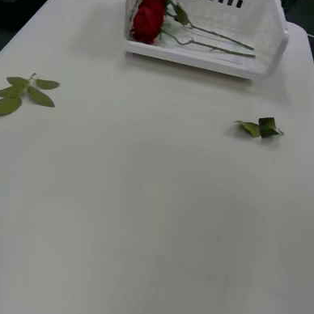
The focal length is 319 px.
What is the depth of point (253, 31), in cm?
83.8
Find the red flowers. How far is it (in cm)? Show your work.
Pixel: (148, 15)
Edge pixels: (136, 11), (164, 18)
Span in pixels = √((164 − 136)² + (18 − 11)²) = 29 px
True span ≈ 6.7 cm
Depth = focal length × true span ÷ span in pixels = 319 × 6.7 ÷ 29 = 73.7 cm
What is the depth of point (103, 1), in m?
0.859
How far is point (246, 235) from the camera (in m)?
0.495
